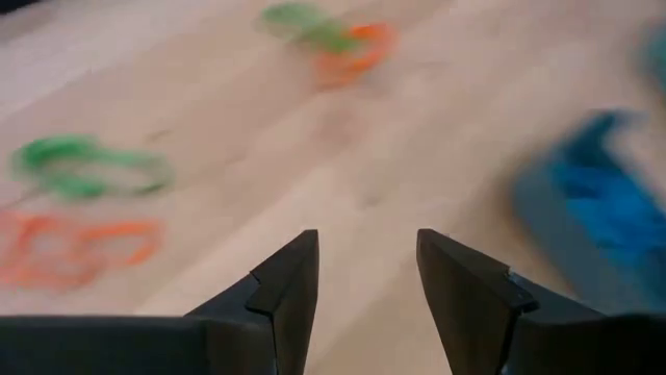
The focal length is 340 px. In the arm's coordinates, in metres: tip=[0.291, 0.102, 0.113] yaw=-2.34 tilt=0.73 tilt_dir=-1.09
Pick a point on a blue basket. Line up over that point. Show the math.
Blue basket: at (603, 198)
Going straight down, the gripper lands at: (301, 279)
Gap right in the image ≈ 0.221 m
Gap up in the image ≈ 0.061 m
Image right, in the arm's axes = (cos(yaw), sin(yaw)) = (cos(-2.34), sin(-2.34)) = (-0.696, -0.718)
Image up, in the arm's axes = (-sin(yaw), cos(yaw)) = (0.718, -0.696)
Move = gap right × image right + gap up × image up = 0.221 × (-0.696, -0.718) + 0.061 × (0.718, -0.696) = (-0.110, -0.201) m
Goal = tip + move = (0.291, 0.102) + (-0.110, -0.201) = (0.181, -0.099) m
Distance to move = √((-0.110)² + (-0.201)²) = 0.229 m
Lined up already (within 0.02 m)? 0.229 ≥ 0.02, so no
